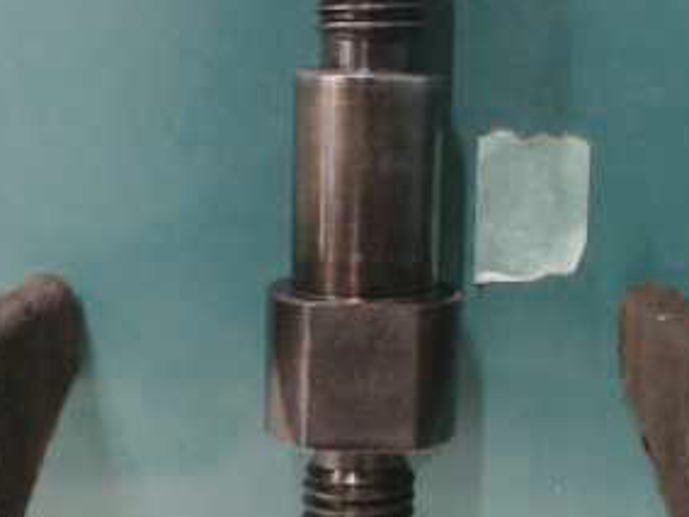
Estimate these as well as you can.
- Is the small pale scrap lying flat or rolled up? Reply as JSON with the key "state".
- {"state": "flat"}
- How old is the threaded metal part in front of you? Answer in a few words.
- Can't tell from the photo.
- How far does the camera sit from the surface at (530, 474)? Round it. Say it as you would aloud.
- Seventeen centimetres
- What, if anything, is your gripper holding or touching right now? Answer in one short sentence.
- My gripper isn't holding or touching anything.
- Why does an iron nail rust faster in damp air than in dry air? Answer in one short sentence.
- Iron needs water as well as oxygen to form rust.
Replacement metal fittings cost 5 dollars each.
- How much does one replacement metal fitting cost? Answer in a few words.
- 5 dollars
